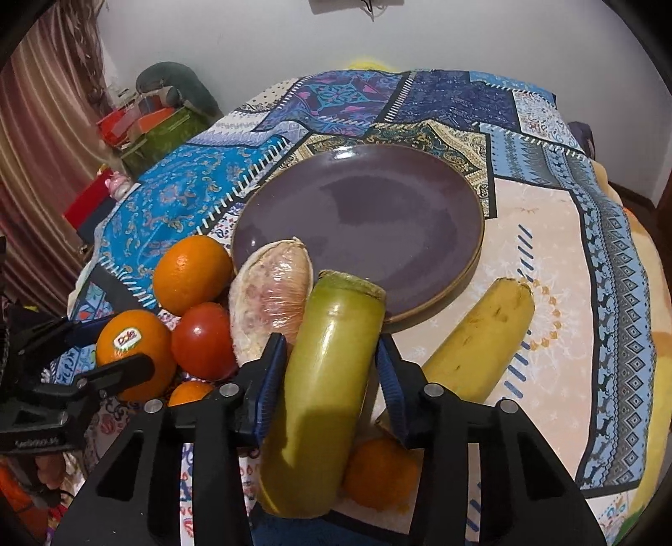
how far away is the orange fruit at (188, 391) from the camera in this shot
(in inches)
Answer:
4.6 inches
